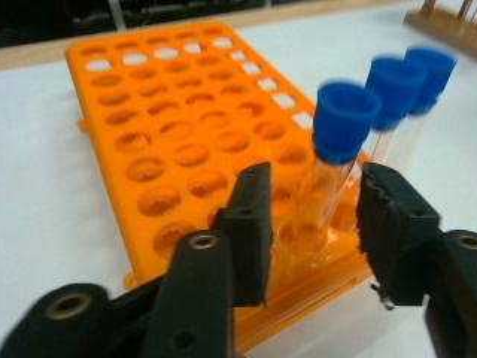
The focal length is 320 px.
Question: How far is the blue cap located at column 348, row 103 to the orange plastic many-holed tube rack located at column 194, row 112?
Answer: Just about 125 mm.

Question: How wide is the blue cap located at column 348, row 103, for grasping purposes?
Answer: Looks like 15 mm.

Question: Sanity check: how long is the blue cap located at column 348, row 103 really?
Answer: 21 mm end to end.

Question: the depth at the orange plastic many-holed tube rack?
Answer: I'd say 187 mm.

